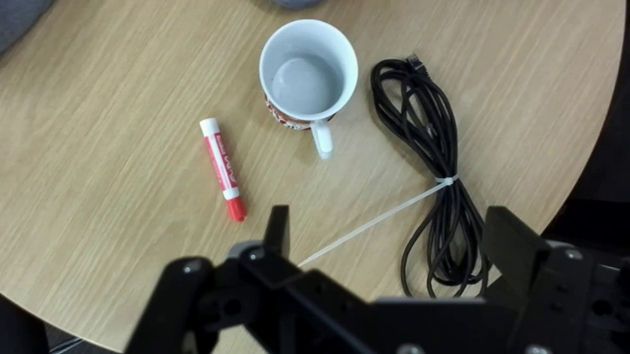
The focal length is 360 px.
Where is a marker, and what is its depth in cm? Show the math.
Location: (223, 169)
Endpoints: (207, 119), (240, 221)
Span in the image = √((240 - 207)² + (221 - 119)²) = 107 px
Real span ≈ 12.1 cm
Depth = focal length · real span / span in the image = 360 · 12.1 / 107 = 40.7 cm
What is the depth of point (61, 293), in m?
0.410
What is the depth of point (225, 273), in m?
0.114
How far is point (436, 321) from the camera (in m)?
0.089
